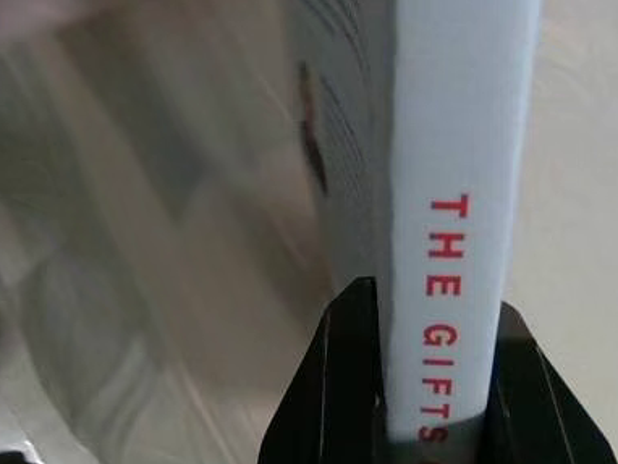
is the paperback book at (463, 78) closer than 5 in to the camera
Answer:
yes
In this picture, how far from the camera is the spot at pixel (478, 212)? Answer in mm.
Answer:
roughly 61 mm
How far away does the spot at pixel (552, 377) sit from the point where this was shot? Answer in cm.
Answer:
roughly 7.4 cm
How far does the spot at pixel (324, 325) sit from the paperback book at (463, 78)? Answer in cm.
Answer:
roughly 3.9 cm
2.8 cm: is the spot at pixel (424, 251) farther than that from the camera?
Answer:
yes
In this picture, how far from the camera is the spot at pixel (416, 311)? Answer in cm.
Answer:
roughly 6.5 cm
